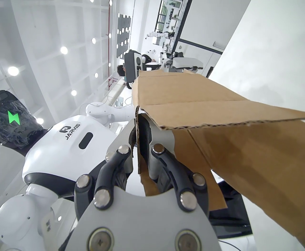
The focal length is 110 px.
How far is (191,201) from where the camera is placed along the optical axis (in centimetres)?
5.5

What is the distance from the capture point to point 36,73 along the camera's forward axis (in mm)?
2931

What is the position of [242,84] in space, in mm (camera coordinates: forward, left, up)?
(371, -326, 128)

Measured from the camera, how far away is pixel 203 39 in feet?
2.53

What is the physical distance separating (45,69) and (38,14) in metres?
1.41

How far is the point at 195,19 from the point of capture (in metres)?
0.70

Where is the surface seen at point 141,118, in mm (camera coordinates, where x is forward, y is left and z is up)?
(110, 7, 4)

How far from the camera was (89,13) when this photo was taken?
4.08m

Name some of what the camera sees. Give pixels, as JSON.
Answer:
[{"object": "carton", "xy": [214, 123]}]

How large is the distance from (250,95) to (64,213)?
5569 millimetres

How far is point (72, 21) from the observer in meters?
3.54

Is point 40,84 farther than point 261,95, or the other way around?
point 40,84

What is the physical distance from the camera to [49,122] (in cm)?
357.1

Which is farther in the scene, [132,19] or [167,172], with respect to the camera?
[132,19]

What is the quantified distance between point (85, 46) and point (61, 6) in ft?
4.68

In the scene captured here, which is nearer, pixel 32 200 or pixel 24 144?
pixel 32 200

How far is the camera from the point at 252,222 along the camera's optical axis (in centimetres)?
22.7

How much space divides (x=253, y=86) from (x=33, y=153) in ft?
2.38
